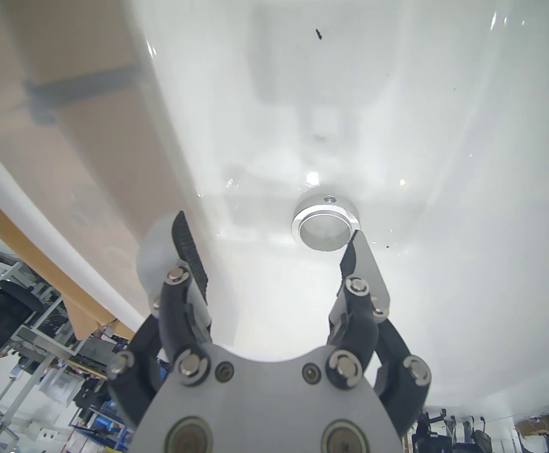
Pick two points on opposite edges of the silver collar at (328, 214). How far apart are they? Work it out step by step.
True size ≈ 4.7 cm
Opposite edges: (311, 248), (340, 193)
Size in the image = √((340 − 311)² + (248 − 193)²) = 62 px
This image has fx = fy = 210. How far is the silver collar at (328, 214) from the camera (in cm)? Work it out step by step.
Depth = focal length × true size ÷ size in the image = 210 × 4.7 ÷ 62 = 15.9 cm
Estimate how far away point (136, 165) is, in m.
0.118
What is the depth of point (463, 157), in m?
0.108
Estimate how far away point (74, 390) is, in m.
2.923
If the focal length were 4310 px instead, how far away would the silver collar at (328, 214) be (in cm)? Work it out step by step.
Depth = focal length × true size ÷ size in the image = 4310 × 4.7 ÷ 62 = 326.7 cm
